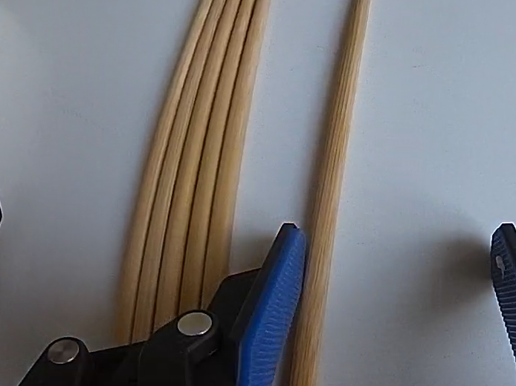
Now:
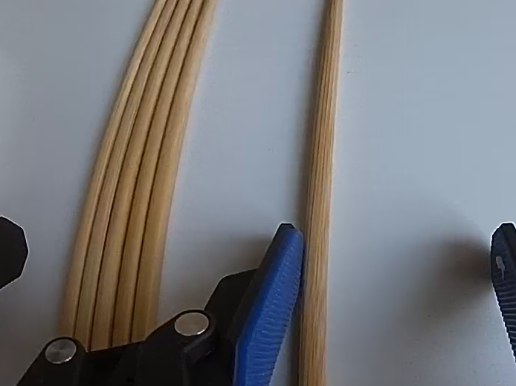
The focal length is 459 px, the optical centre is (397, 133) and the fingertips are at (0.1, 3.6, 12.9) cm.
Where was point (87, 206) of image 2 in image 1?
[143, 196]
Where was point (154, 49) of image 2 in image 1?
[209, 36]
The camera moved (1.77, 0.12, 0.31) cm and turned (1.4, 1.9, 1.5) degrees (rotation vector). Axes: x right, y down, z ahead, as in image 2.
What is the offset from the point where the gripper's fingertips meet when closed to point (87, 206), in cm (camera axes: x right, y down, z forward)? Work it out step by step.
Match in image 1: (143, 196)
Lens distortion: too large to triangulate
Estimated depth ≈ 13.0 cm
Right of the camera ≈ -10.7 cm
Down from the camera ≈ 2.5 cm
Offset = (right, down, depth) − fingertips = (-10.7, 2.5, 13.0) − (0.1, 3.6, 12.9) = (-10.8, -1.1, 0.1) cm
Between the fingers? no
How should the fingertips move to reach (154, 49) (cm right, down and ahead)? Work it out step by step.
Match in image 1: (209, 36)
Lens distortion: too large to triangulate
Estimated depth ≈ 17.2 cm
Right of the camera ≈ -10.3 cm
Down from the camera ≈ -3.6 cm
Offset = (right, down, depth) − fingertips = (-10.3, -3.6, 17.2) − (0.1, 3.6, 12.9) = (-10.4, -7.2, 4.3) cm
Between the fingers? no
